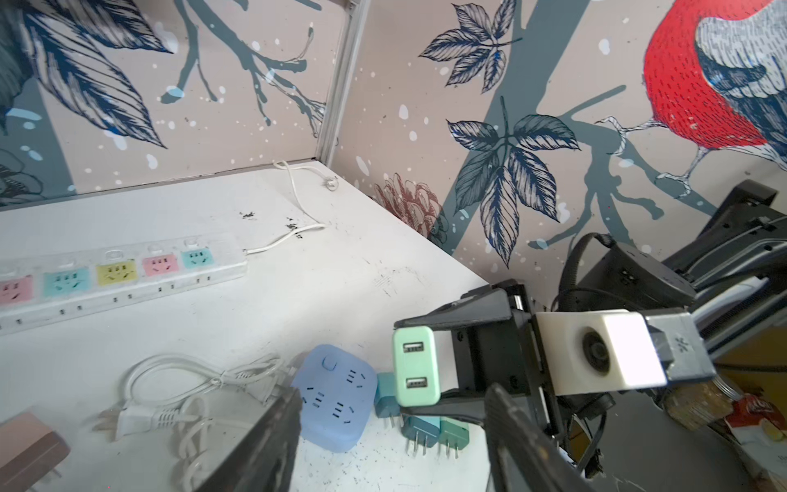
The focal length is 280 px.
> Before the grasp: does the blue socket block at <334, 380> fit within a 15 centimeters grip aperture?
yes
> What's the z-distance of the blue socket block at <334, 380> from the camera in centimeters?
34.3
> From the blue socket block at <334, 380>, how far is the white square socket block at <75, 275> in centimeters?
32.4
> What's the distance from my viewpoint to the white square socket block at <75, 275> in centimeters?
32.2
